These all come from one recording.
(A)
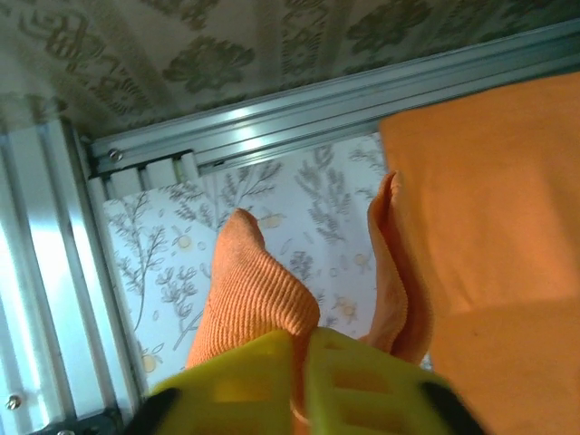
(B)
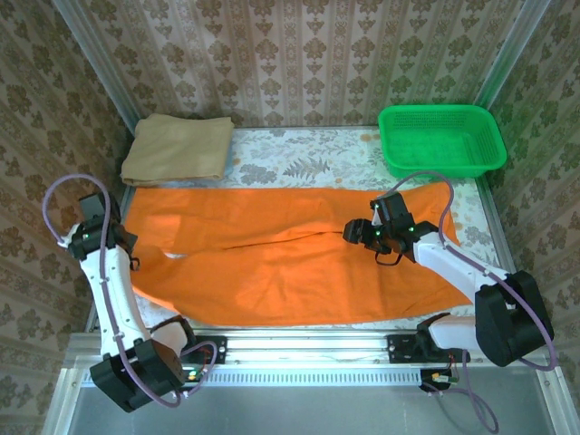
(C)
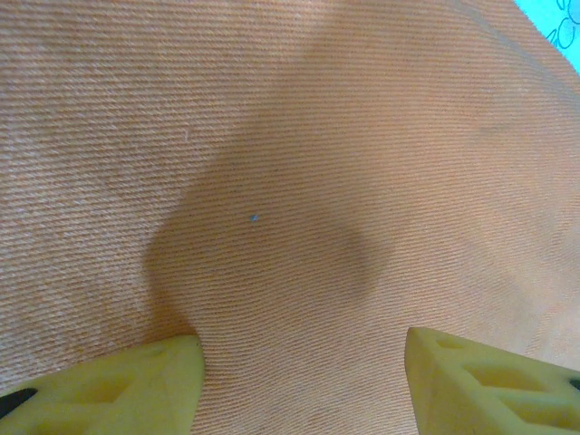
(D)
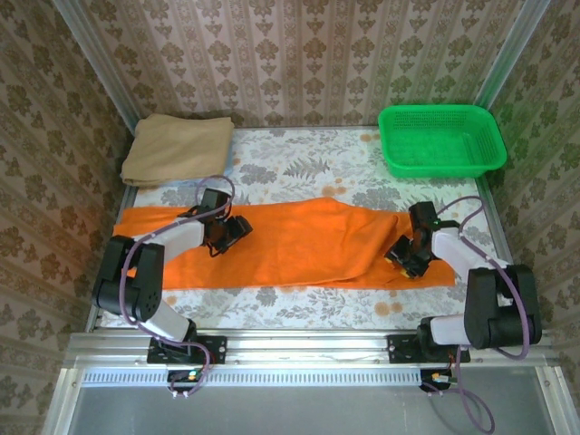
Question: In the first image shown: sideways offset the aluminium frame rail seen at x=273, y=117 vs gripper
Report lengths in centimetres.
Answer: 2.1 centimeters to the left

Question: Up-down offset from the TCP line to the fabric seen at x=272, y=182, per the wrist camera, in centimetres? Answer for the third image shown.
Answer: 4.0 centimeters up

